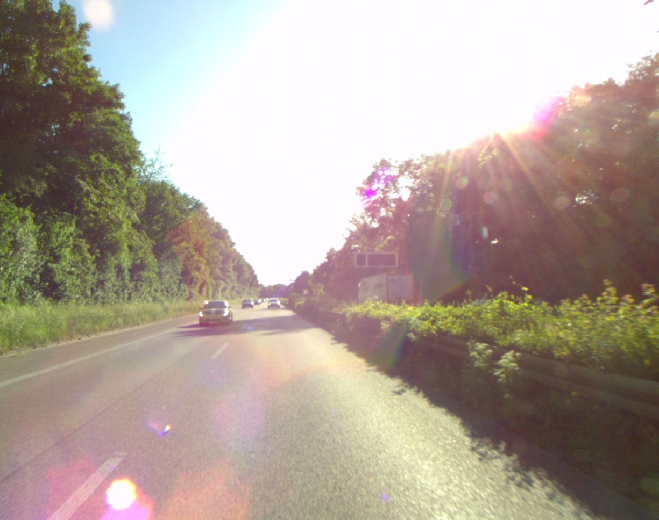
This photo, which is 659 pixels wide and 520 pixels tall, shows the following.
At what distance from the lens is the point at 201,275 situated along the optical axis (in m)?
66.6

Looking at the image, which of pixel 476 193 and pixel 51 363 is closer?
pixel 51 363

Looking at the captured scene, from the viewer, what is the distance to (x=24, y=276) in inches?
872

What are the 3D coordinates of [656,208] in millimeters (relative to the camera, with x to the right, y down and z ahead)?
(16406, -2467, 27738)

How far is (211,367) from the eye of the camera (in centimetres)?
1135

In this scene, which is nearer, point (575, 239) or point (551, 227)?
point (575, 239)

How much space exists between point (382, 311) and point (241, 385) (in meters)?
8.00

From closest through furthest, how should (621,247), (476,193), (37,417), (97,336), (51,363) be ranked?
(37,417)
(51,363)
(97,336)
(621,247)
(476,193)

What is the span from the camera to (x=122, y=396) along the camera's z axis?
797 centimetres

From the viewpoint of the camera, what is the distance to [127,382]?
30.8 feet

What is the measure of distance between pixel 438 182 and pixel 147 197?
159 ft

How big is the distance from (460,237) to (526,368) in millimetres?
58718

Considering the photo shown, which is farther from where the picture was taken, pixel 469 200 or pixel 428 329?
pixel 469 200

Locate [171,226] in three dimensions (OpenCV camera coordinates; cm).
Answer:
(-1992, -407, 5939)

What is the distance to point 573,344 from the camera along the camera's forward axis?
576cm

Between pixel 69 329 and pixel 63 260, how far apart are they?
8902mm

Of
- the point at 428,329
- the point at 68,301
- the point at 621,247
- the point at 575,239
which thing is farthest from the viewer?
the point at 575,239

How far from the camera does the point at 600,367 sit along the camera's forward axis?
487 centimetres

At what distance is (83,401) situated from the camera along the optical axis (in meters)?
7.63

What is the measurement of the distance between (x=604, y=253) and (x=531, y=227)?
354 inches

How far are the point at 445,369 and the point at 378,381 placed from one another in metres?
1.22

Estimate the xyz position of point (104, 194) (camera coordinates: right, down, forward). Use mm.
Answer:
(-17673, -5060, 36718)

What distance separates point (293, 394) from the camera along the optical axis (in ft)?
27.6
